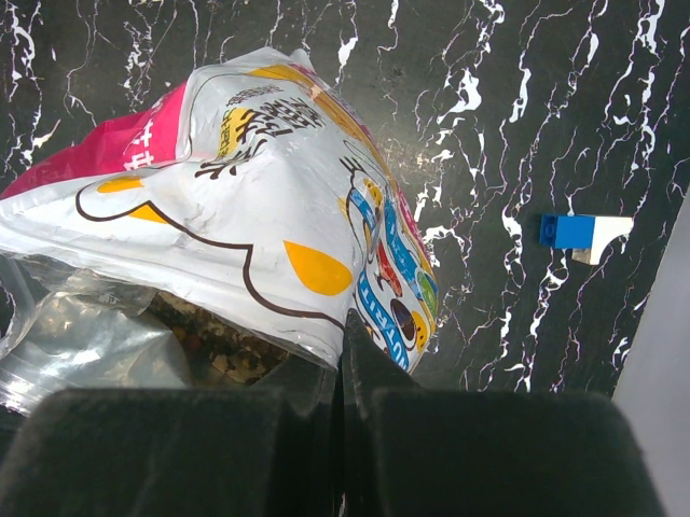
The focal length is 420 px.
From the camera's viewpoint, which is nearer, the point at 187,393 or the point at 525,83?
the point at 187,393

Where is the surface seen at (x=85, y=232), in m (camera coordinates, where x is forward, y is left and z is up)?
(0.119, 0.074, 0.009)

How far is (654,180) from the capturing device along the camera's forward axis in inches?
17.41

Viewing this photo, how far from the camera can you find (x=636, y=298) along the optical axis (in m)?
0.467

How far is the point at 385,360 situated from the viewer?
96 mm

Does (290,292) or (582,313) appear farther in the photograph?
(582,313)

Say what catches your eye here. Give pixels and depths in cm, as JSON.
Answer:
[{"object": "pouch", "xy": [249, 206], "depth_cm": 12.5}]

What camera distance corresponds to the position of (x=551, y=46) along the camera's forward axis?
16.12 inches

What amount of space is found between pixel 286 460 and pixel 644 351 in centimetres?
56.0

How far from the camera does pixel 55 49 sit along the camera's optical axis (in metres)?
0.380

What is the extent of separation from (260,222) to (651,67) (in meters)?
0.483

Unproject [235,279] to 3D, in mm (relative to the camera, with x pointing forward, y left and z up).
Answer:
(111, 29, -4)

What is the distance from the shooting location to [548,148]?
0.428 m

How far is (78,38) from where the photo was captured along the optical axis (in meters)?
0.379

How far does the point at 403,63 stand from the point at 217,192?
0.337 meters

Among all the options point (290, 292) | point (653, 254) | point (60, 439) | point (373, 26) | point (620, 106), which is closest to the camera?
point (60, 439)

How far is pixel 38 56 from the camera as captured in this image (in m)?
0.380

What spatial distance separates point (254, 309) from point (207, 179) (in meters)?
0.049
